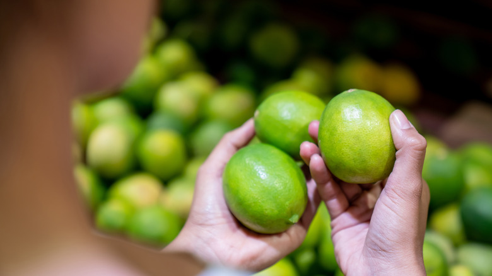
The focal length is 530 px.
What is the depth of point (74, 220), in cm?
26.1
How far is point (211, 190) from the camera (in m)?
0.40
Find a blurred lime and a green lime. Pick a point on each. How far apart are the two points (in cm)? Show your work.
Blurred lime: pixel (287, 120), depth ≈ 37.4 cm
Green lime: pixel (357, 137), depth ≈ 32.9 cm
Difference in the image plane ≈ 4.2 cm
Depth difference = 37.4 - 32.9 = 4.5 cm
Distance = sqrt(difference in the image plane^2 + depth difference^2) = sqrt(4.2^2 + 4.5^2) = 6.2 cm
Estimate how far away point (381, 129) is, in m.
0.33
